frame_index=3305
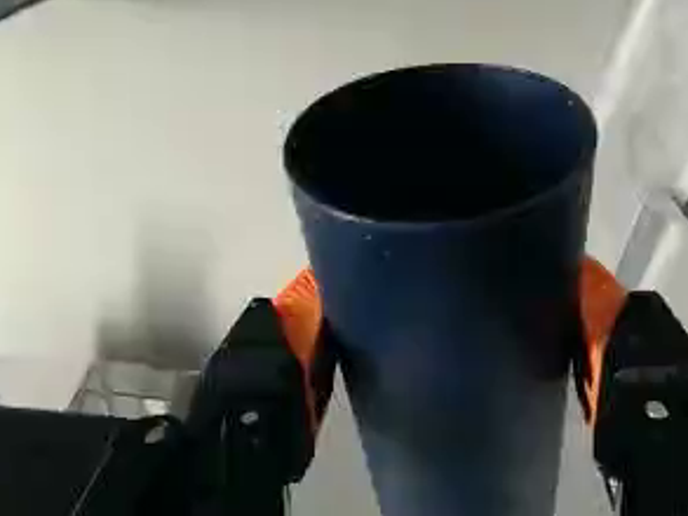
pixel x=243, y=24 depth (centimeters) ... 43.9
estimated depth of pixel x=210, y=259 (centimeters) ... 59.3
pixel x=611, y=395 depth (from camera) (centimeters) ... 12.4
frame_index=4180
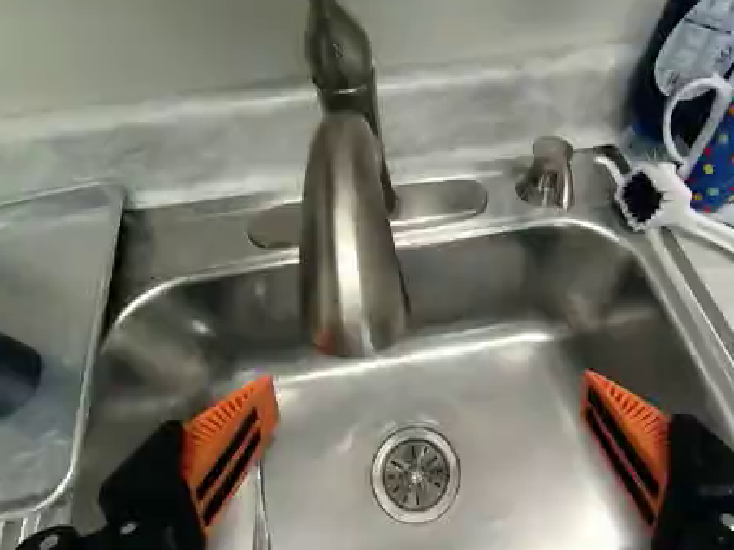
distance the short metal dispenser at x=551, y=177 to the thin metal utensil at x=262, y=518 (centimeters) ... 52.9
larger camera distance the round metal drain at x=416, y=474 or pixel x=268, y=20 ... round metal drain at x=416, y=474
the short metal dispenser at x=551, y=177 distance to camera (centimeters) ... 39.7
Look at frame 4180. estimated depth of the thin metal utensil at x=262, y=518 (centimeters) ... 49.0
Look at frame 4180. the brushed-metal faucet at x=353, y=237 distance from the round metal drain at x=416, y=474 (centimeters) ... 42.9
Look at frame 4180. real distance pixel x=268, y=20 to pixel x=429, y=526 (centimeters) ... 56.9
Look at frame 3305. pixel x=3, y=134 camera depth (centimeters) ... 52.6
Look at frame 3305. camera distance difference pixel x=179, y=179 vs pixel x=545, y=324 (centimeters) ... 42.1
